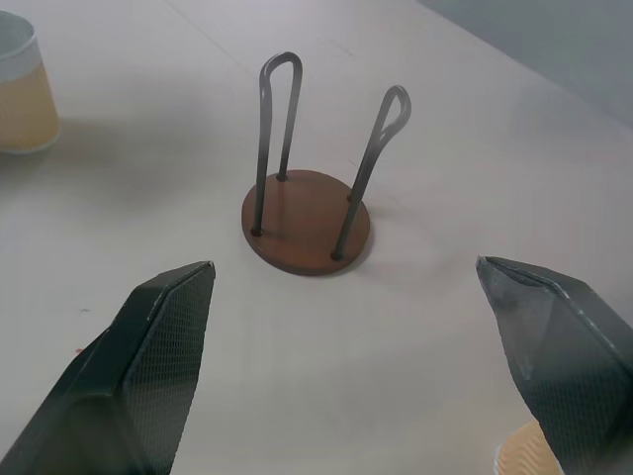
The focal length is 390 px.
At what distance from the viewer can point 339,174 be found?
1.202 feet

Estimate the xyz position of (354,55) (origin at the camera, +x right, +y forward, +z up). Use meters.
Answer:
(0.058, 0.523, 0.245)

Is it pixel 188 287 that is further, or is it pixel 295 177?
pixel 295 177

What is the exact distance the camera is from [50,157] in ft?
1.054

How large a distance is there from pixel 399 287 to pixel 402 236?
0.053 meters

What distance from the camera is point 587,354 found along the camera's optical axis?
0.065 meters

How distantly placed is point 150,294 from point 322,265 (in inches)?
8.83

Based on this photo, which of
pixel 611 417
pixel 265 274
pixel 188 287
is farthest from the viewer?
pixel 265 274

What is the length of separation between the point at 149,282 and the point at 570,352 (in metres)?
0.080

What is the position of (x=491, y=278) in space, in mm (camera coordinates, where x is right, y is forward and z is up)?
(44, 95, -10)

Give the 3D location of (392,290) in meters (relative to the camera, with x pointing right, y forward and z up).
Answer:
(0.062, 0.301, -0.041)

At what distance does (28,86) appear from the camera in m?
0.286

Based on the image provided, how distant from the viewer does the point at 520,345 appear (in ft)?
0.269

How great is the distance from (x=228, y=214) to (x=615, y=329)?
27.9 centimetres

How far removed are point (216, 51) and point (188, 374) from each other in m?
0.476

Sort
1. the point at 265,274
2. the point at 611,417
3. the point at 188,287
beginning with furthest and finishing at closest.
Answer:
1. the point at 265,274
2. the point at 188,287
3. the point at 611,417

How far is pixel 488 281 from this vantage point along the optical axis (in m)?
0.097

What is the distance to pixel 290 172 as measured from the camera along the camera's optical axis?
0.349 m

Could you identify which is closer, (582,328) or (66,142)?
(582,328)

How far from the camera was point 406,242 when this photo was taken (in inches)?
13.12

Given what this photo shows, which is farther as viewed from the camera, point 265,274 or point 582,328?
point 265,274

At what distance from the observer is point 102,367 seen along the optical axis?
59 millimetres
